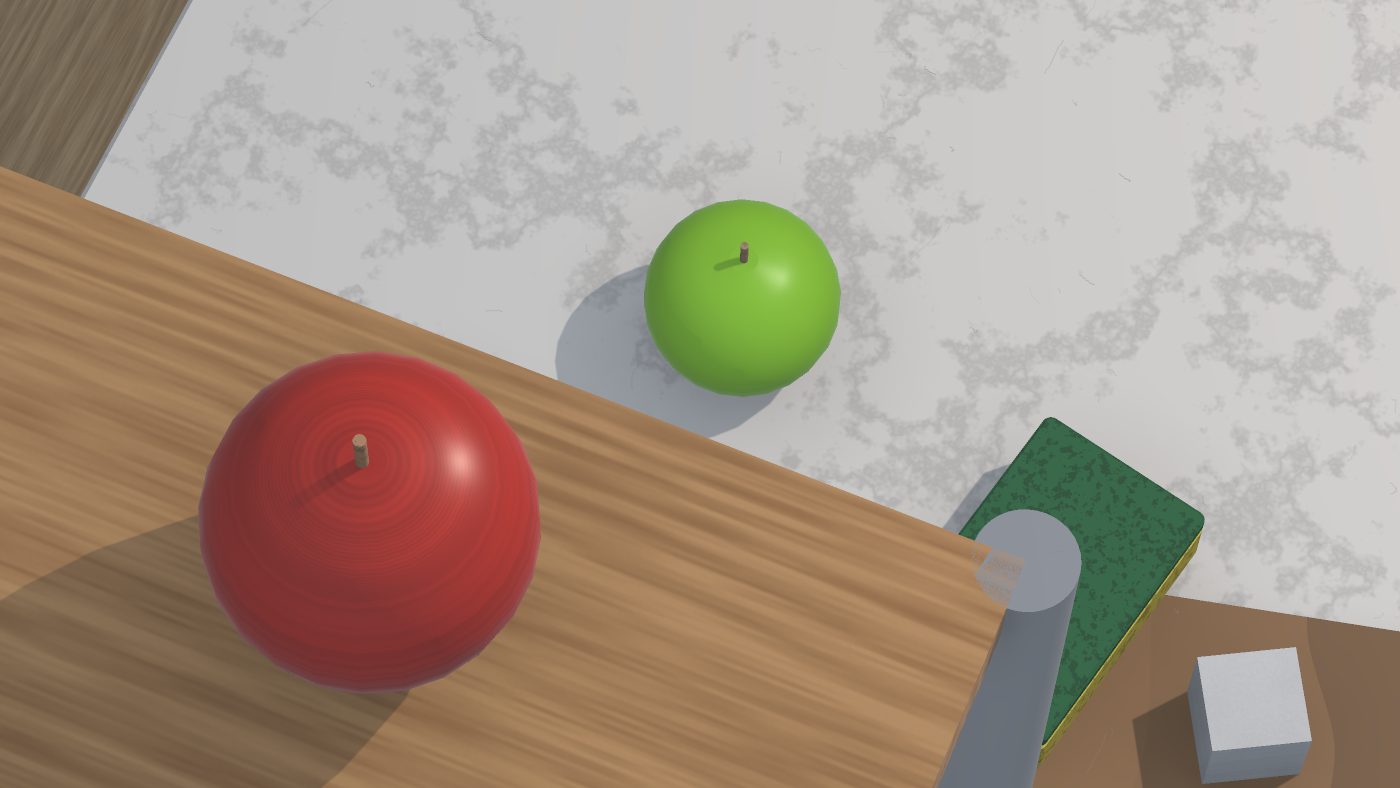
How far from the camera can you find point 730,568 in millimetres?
974

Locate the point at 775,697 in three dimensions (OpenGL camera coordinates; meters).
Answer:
(0.015, -0.059, -0.964)

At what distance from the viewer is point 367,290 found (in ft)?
5.226

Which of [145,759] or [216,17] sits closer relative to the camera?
[145,759]

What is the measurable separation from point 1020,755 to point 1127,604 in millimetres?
474

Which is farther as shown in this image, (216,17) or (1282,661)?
(216,17)

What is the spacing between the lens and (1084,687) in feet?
4.961

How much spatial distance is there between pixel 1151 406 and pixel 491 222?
8.62 inches

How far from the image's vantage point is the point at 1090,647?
1.516m

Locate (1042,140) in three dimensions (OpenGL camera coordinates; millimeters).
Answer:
(111, 82, -1617)

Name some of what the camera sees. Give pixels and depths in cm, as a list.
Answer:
- block (1249, 715): 150.4 cm

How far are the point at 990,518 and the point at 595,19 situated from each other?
22.6cm

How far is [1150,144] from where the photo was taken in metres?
1.617

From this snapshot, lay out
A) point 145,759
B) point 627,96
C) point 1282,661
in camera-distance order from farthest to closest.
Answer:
1. point 627,96
2. point 1282,661
3. point 145,759

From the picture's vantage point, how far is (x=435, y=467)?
919 millimetres

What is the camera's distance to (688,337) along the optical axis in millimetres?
1540

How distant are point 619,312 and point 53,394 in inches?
24.12

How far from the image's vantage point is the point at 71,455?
3.222 ft
